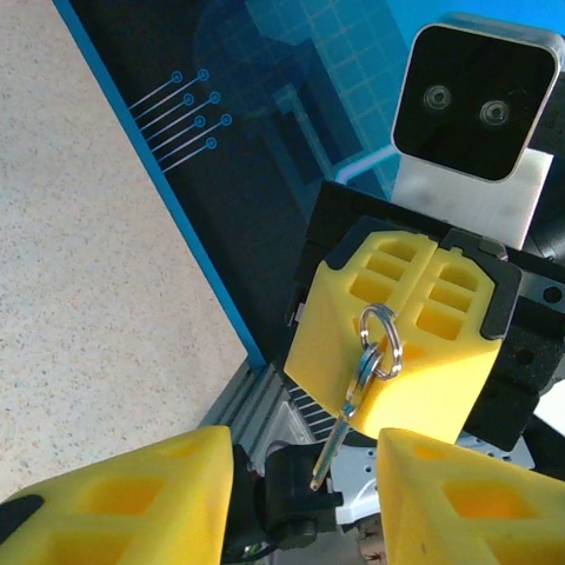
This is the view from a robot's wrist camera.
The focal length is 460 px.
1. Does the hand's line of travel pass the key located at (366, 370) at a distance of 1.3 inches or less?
yes
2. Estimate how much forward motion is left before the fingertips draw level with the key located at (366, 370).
11 millimetres
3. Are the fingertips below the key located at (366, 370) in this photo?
yes
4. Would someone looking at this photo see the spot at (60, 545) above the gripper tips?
no
